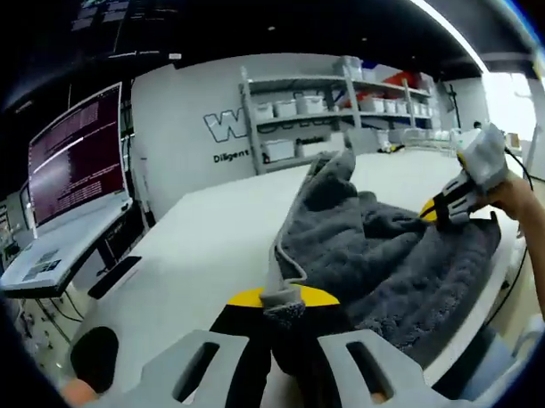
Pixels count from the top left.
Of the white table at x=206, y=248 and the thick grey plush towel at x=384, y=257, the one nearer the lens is the thick grey plush towel.
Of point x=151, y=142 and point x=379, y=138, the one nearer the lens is point x=151, y=142.
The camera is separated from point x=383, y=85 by 2.4 m.
